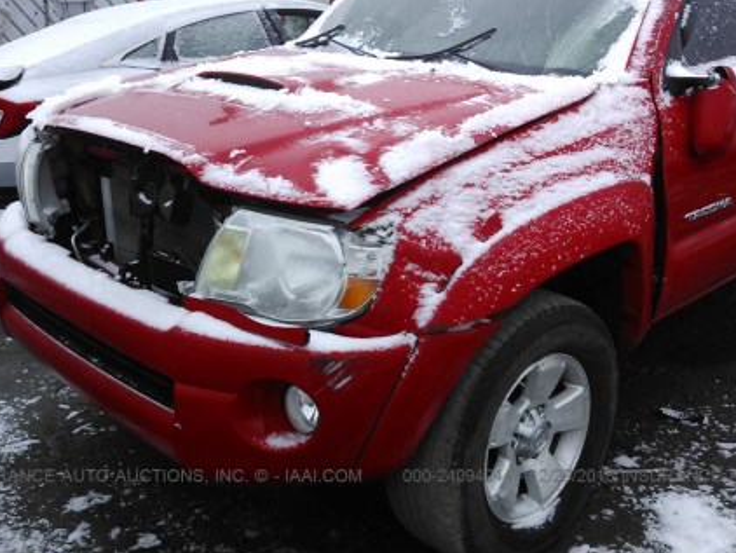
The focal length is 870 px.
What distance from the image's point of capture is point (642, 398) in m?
3.46

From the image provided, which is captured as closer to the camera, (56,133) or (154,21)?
(56,133)

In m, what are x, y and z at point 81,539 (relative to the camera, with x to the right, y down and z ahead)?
(-0.86, 0.79, 2.63)

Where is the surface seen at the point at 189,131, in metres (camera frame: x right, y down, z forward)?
(-0.48, -0.39, 2.33)

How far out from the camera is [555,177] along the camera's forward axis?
7.60 ft

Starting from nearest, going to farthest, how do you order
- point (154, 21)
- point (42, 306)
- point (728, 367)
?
1. point (42, 306)
2. point (728, 367)
3. point (154, 21)

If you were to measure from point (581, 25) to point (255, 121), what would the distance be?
120 centimetres

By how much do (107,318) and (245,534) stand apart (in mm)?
802

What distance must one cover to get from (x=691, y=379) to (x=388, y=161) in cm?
212

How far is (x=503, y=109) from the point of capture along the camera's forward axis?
236 centimetres

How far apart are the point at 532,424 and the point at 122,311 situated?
1.16 meters

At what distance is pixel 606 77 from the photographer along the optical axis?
8.56 ft

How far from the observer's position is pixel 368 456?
82.4 inches

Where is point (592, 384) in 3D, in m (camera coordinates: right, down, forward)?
(0.66, 0.32, 2.56)

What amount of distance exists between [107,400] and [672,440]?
198 cm

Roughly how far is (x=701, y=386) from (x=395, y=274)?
6.72ft

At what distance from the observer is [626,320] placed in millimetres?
2763

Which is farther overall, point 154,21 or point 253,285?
point 154,21

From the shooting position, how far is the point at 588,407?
2578 mm

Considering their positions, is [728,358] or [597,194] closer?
[597,194]

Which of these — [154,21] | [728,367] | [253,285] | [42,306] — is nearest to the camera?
[253,285]

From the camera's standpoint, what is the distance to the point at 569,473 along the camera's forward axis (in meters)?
2.55

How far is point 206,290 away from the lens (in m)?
2.16
